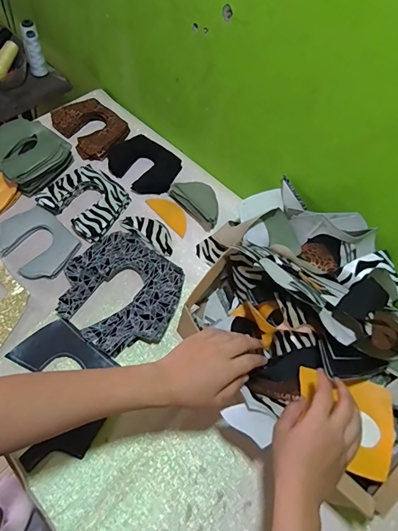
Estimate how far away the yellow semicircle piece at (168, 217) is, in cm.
74.4
